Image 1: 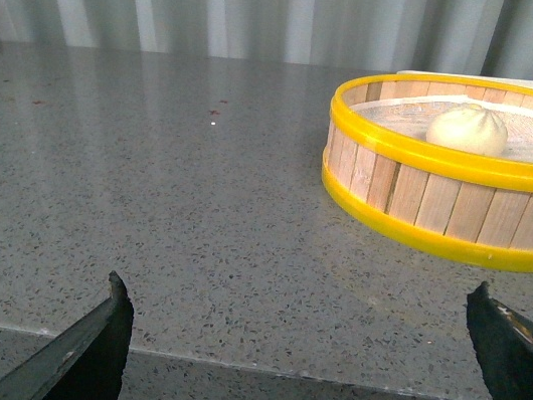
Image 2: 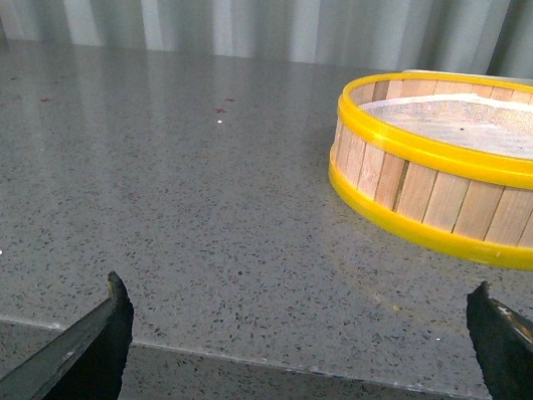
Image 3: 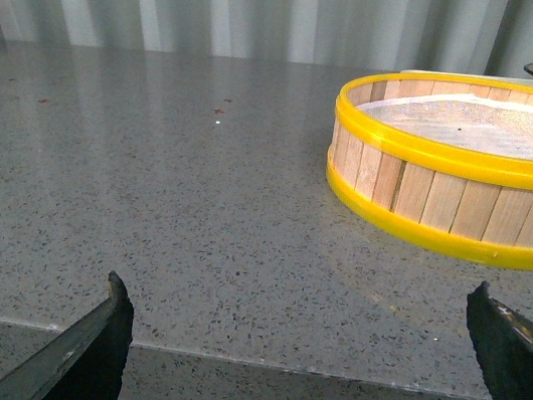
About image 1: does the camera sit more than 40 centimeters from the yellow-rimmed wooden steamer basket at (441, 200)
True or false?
false

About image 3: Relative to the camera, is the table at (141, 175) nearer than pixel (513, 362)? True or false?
false

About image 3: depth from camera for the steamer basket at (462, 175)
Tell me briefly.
22 centimeters, roughly.

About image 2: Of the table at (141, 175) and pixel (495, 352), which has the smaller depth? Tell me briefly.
Pixel (495, 352) is closer to the camera.

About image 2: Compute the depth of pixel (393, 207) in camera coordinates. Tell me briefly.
26 centimeters or so.

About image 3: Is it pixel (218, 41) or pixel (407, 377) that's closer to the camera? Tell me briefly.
Closer: pixel (407, 377)

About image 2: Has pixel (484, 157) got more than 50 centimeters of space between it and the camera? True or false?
false

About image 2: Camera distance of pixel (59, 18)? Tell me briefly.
Looks like 81 centimeters.

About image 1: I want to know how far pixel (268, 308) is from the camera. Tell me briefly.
20 centimeters, roughly.

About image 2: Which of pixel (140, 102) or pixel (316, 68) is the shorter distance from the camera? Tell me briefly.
The nearer one is pixel (140, 102).

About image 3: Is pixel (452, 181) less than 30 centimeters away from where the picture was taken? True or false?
true

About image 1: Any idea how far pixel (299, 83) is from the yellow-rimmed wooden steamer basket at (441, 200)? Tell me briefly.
Close to 45 centimeters.

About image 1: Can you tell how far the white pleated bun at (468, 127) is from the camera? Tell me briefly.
About 30 centimeters.

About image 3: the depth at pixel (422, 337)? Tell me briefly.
Around 19 centimeters.

